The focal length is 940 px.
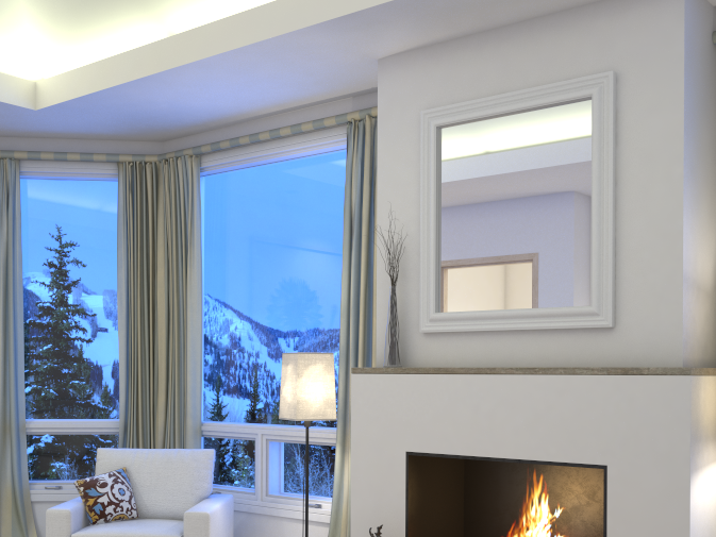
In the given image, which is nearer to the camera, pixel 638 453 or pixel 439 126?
pixel 638 453

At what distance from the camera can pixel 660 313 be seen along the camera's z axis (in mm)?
3427

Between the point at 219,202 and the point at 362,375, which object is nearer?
the point at 362,375

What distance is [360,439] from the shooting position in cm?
405

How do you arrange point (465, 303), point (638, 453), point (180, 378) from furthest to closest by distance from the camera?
1. point (180, 378)
2. point (465, 303)
3. point (638, 453)

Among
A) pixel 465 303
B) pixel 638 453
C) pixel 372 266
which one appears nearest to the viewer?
pixel 638 453

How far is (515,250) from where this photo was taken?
12.4ft

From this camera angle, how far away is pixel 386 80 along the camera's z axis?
14.0 ft

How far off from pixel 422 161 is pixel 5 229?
2738 millimetres

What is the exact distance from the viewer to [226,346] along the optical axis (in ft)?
17.7

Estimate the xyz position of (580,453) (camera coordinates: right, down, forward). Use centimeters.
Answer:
(81, 68, 344)

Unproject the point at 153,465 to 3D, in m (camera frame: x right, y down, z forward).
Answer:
(-1.06, 1.02, 4.77)

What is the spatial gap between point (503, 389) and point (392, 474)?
64 centimetres

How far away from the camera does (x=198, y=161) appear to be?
5.51 metres

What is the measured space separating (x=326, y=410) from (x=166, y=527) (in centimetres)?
96

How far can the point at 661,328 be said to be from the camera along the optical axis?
135 inches

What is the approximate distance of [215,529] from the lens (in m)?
4.41

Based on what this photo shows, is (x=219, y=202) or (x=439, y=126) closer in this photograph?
(x=439, y=126)

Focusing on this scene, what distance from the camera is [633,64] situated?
3589mm

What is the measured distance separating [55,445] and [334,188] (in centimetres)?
227

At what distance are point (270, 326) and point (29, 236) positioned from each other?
1.65 metres

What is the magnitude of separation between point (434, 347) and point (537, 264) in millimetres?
571

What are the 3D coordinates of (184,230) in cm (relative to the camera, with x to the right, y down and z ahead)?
(-101, -22, 550)
